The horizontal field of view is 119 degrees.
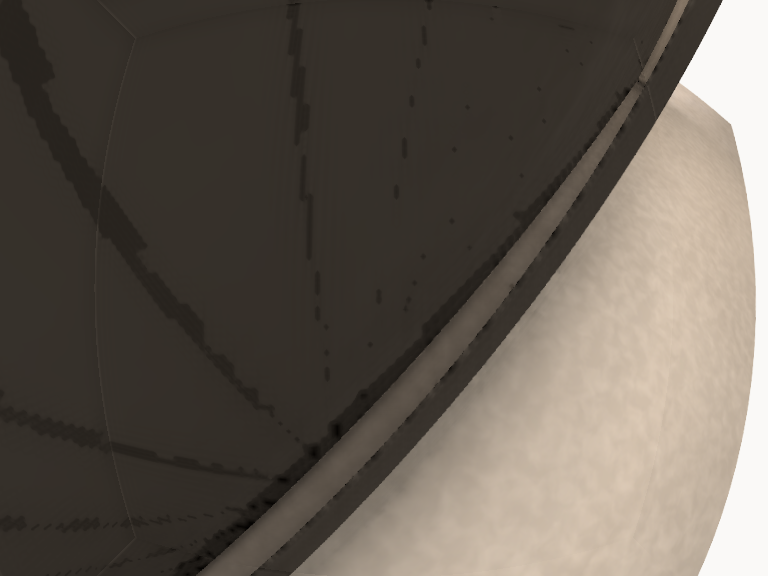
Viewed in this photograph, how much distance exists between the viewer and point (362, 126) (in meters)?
0.097

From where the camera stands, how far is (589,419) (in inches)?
25.28

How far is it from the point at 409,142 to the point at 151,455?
0.154 meters

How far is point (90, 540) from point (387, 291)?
8.64 inches

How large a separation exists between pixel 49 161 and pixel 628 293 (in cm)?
104.1

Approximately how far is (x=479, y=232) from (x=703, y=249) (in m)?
1.214

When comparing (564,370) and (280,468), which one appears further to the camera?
(564,370)

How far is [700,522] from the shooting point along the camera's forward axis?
0.512 metres

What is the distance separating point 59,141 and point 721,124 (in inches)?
135.15

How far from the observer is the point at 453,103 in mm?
130

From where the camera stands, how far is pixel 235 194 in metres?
0.077

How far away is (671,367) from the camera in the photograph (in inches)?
28.26

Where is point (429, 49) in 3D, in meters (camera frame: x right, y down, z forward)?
(0.014, -0.071, 0.094)

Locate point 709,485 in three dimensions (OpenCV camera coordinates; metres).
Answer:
(0.801, 0.486, 0.559)

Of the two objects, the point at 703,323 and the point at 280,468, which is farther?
the point at 703,323

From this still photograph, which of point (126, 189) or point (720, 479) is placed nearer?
point (126, 189)

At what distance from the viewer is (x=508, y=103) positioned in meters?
0.178

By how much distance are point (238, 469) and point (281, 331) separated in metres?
0.147

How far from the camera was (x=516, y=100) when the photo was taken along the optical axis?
185 mm

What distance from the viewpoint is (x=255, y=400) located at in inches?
6.58

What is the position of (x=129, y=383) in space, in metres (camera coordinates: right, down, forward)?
(-0.070, 0.026, 0.082)

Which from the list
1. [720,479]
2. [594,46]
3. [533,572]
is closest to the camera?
[594,46]

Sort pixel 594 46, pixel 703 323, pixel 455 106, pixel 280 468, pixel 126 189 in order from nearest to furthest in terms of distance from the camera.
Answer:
1. pixel 126 189
2. pixel 455 106
3. pixel 594 46
4. pixel 280 468
5. pixel 703 323
